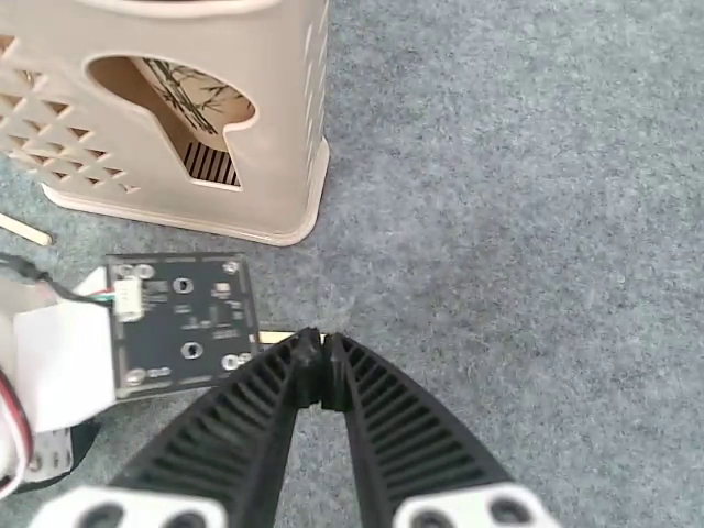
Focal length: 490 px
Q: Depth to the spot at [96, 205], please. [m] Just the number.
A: 0.25
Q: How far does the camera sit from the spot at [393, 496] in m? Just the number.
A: 0.08
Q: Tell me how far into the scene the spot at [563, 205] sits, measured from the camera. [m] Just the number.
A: 0.28
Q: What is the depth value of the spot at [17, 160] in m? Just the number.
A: 0.21
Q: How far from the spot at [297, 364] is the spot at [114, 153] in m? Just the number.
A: 0.13
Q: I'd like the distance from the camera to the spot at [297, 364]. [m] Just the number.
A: 0.12
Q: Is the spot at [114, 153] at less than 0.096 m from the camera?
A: no
